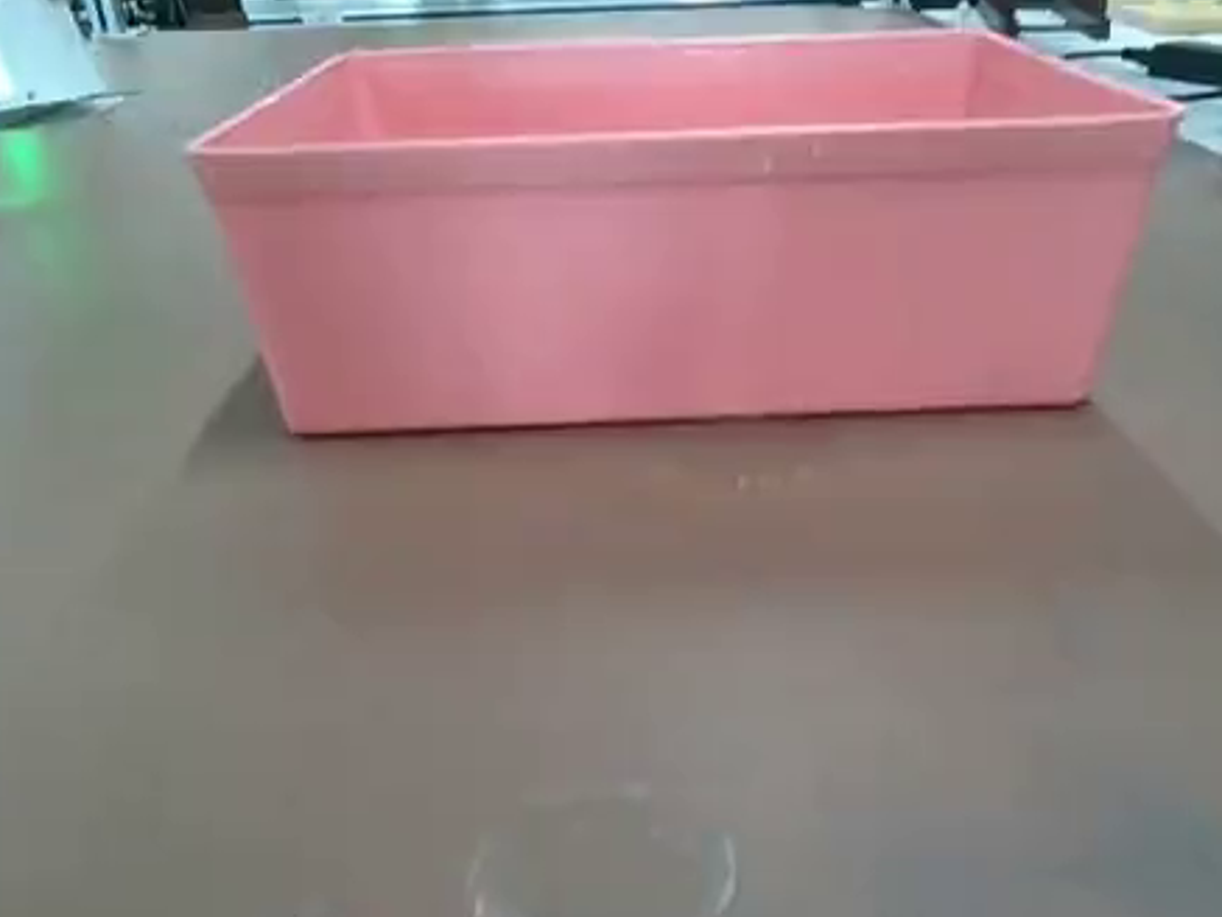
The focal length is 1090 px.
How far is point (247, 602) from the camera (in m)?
0.307
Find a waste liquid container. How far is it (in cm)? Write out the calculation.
Pixel: (680, 269)
Endpoints: (228, 246), (1147, 211)
Size in pixels = √((1147 - 228)² + (246 - 211)²) = 920 px
Physical size ≈ 30.2 cm
Depth = focal length · physical size / size in pixels = 1090 · 30.2 / 920 = 35.8 cm
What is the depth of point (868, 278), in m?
0.364
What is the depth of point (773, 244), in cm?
35.5
